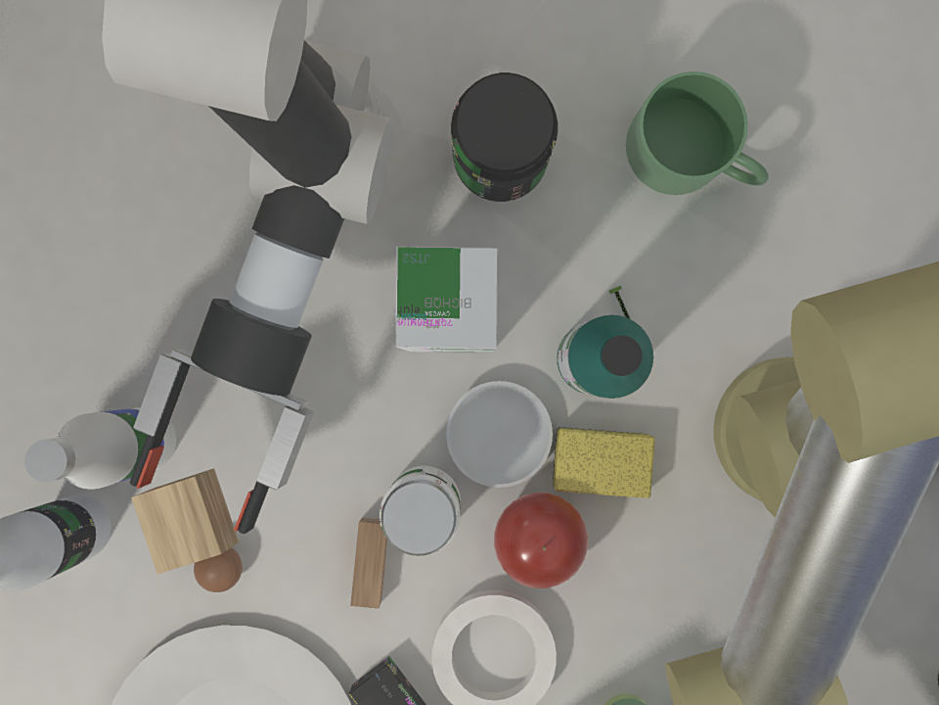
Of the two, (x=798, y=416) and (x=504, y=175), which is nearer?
(x=798, y=416)

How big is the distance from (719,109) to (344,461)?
1.523 feet

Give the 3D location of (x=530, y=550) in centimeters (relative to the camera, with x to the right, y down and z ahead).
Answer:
(5.2, 16.8, 92.5)

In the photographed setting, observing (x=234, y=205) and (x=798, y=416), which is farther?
(x=234, y=205)

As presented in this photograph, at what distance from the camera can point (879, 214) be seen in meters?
1.00

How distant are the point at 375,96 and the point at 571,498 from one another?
0.41 m

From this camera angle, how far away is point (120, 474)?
0.86 metres

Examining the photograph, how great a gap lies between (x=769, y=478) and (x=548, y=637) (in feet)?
0.82

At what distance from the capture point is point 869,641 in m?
1.00

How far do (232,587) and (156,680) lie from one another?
10.4 centimetres

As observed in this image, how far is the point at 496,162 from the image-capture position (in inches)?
34.26

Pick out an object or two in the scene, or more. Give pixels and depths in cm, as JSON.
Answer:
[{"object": "bottle", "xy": [605, 356], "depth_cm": 81.0}, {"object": "jar", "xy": [421, 510], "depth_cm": 88.5}]

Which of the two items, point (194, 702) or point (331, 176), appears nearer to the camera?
point (331, 176)

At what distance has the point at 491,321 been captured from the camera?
31.33 inches

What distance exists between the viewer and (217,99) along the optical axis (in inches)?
23.68

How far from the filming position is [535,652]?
990 millimetres

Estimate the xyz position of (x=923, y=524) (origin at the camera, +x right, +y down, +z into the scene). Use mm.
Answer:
(416, 157, 1000)

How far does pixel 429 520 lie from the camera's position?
2.903 feet
